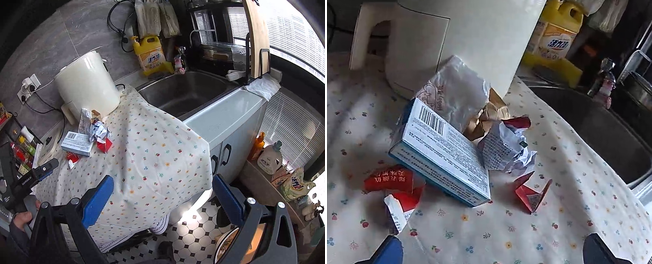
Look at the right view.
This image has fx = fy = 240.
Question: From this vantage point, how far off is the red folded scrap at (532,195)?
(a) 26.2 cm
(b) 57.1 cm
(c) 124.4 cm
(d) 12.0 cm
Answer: (a)

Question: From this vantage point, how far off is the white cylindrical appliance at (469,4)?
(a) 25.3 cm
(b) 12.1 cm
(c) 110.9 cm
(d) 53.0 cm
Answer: (a)

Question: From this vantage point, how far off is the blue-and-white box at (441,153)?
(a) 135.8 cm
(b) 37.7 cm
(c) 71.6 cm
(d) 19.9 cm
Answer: (d)

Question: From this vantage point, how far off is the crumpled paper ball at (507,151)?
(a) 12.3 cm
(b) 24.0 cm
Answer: (b)

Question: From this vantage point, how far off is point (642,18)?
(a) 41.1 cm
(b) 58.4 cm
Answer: (b)

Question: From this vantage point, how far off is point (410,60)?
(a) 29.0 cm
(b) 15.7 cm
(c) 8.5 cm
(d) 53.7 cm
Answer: (a)

